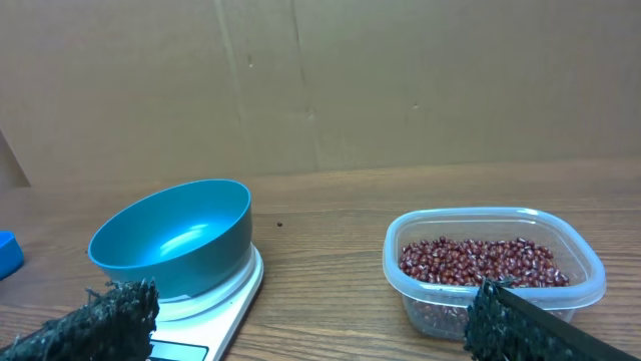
The scale @ (198, 320) has a depth from the camera of 31.3 cm.
Relative to where the gripper currently aims, the scale @ (198, 320) lies 11.6 cm left and 18.3 cm down.
The lateral offset of the bowl @ (174, 240) from the gripper fingertips is 18.2 cm left.
Ignoring sideways offset, the bowl @ (174, 240) is ahead of the fingertips along the gripper's axis by 26.6 cm.
